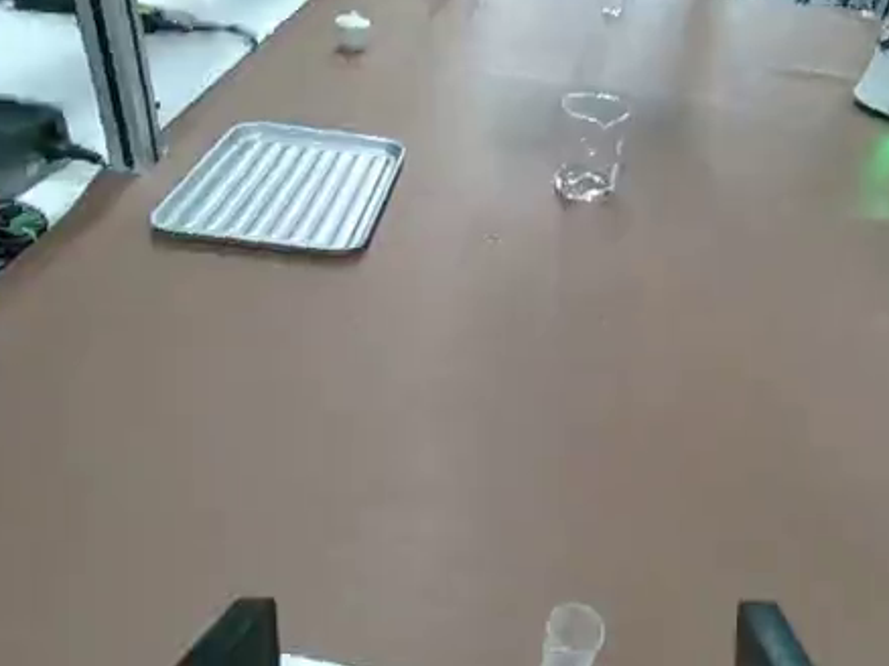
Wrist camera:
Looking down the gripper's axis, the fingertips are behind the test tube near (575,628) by 93 mm.
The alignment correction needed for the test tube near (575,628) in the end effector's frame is 14 mm to the right and 50 mm down.
